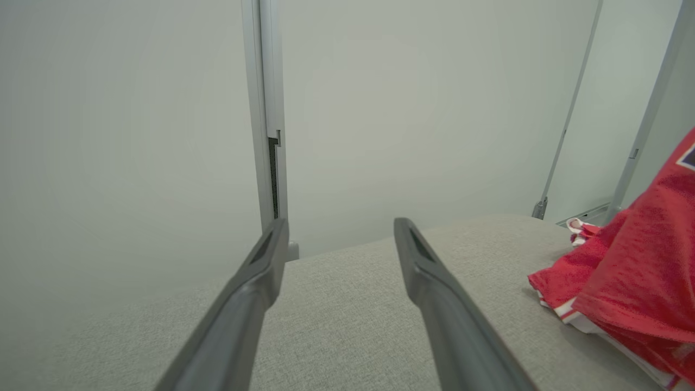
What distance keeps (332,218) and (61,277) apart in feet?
1.801

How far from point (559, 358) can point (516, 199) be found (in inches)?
35.76

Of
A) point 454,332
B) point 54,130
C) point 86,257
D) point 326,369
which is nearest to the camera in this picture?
point 454,332

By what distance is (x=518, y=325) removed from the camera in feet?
0.806

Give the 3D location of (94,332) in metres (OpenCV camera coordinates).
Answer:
(-0.237, 0.116, 0.237)

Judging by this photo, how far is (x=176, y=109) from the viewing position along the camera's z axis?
464 millimetres

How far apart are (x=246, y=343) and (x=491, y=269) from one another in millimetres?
344

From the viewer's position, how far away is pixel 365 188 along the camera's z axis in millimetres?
683

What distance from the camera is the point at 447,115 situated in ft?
2.326

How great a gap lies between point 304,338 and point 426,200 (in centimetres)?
63.8

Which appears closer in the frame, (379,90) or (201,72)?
(201,72)

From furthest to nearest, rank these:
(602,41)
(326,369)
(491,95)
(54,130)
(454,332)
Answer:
(602,41), (491,95), (54,130), (326,369), (454,332)

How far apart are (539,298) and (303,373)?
0.256 meters

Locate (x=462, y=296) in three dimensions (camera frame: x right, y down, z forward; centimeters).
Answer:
(3.1, 2.4, 7.0)

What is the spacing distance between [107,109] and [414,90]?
611 millimetres

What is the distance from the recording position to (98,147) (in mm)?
433

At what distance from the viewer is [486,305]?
0.883 ft

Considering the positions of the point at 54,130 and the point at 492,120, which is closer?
the point at 54,130

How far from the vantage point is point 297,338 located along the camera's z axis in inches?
9.03

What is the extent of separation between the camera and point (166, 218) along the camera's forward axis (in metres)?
0.521

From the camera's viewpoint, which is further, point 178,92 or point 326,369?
point 178,92

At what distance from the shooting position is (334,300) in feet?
0.907

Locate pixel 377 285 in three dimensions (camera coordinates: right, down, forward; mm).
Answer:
(33, 87, 301)
